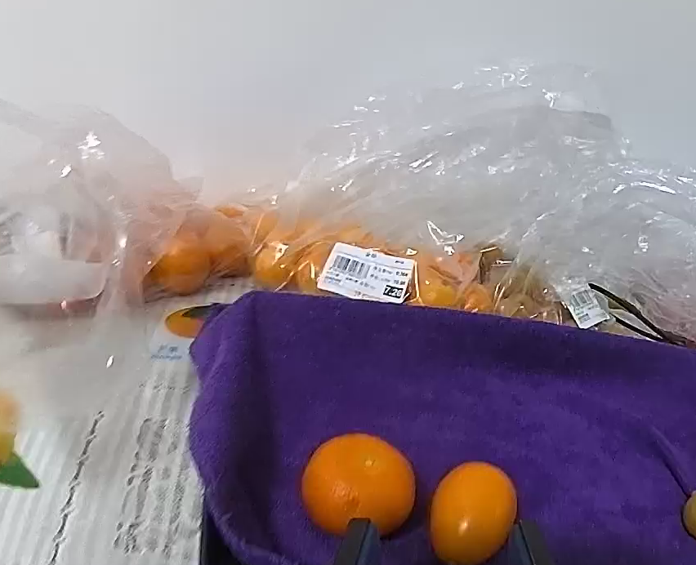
Distance of point (x=464, y=414) from the lens? Roughly is fine. 24 cm
How far does point (x=564, y=79) lie from the point of view of this shot? Roughly is fine. 39 cm
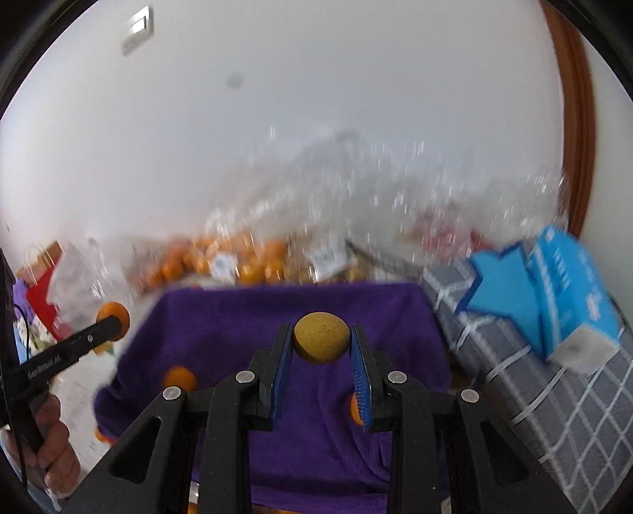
Distance of point (x=500, y=333) from the lens? Roughly is fine. 16 cm
How far does point (x=386, y=67) lie from the point of view of this shot? Roughly is fine. 25 cm
